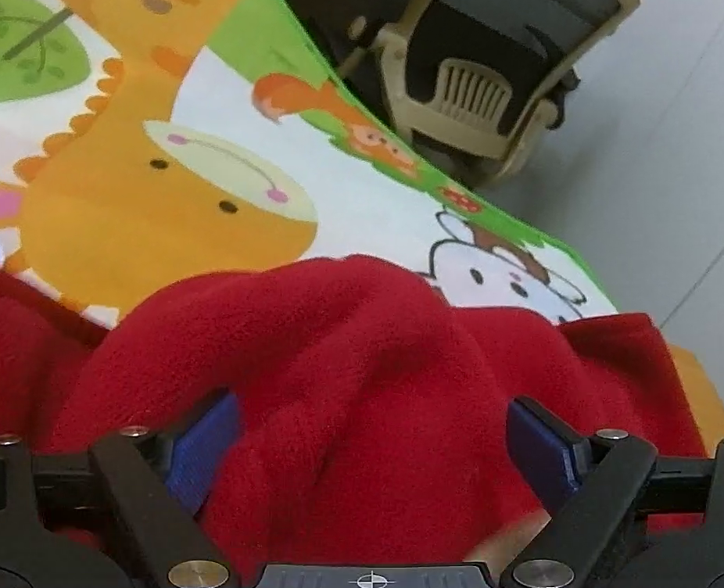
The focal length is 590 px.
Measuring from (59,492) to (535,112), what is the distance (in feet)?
4.24

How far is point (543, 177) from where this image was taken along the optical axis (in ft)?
5.04

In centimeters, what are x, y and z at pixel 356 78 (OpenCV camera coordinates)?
(-1.1, -41.2, 107.1)

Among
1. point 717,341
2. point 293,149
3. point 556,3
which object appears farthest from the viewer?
point 556,3

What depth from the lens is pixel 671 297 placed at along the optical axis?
40.59 inches

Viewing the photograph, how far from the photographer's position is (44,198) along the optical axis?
302mm

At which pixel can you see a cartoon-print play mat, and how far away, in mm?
[95,6], 484 mm

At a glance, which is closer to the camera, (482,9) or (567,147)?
(482,9)

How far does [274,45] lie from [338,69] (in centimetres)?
45.2

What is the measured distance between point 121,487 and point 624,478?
7.7cm

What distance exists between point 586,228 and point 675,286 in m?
0.34

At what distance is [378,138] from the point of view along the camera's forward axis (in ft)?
2.33

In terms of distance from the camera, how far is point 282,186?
0.45 meters

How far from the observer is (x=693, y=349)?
94.5 centimetres

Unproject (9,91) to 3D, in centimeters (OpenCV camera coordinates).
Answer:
(-26.6, -14.9, 36.4)

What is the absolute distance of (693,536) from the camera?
0.06 metres

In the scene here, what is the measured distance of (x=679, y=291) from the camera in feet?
3.32

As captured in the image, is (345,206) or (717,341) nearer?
(345,206)
